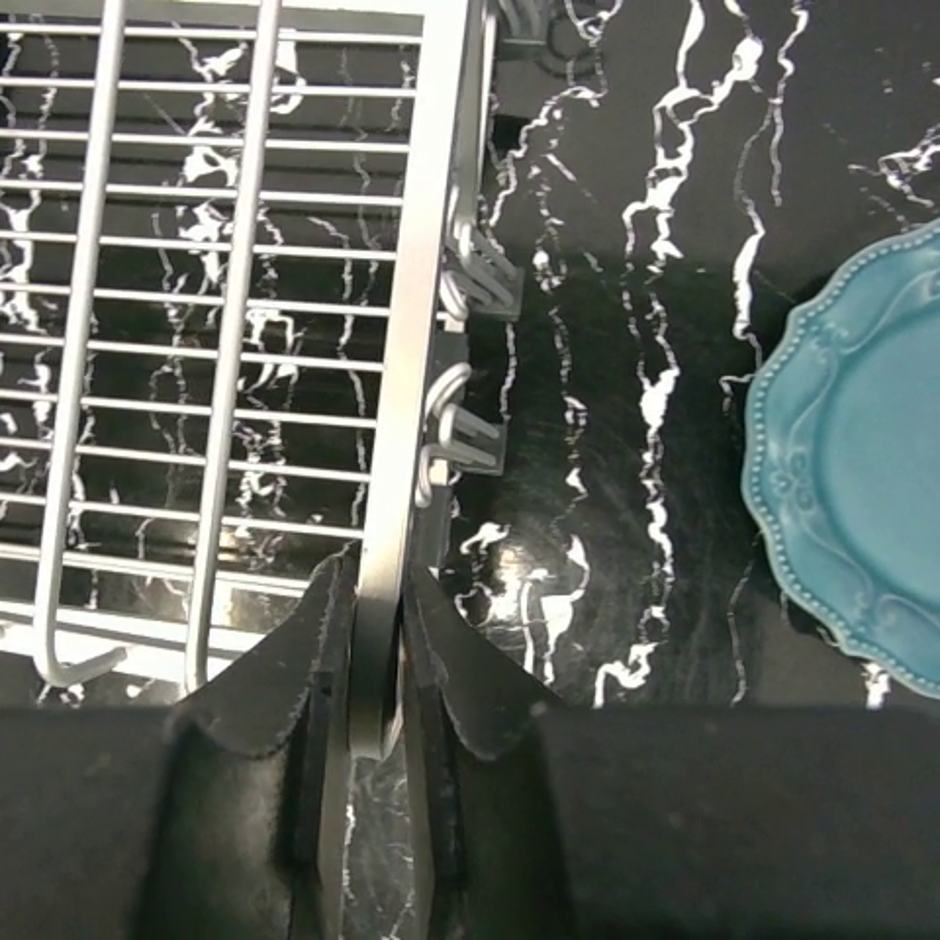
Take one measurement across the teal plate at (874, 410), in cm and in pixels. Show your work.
Real size ≈ 17.4 cm
Edges: (872, 247), (872, 658)
Size in the image = 658 - 247 = 411 px
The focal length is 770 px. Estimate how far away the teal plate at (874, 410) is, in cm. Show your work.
Depth = focal length · real size / size in the image = 770 · 17.4 / 411 = 32.6 cm
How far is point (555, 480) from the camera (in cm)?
35.9
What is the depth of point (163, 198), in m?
0.381
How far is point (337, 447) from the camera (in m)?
0.370
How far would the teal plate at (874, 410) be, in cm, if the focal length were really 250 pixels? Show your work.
Depth = focal length · real size / size in the image = 250 · 17.4 / 411 = 10.6 cm
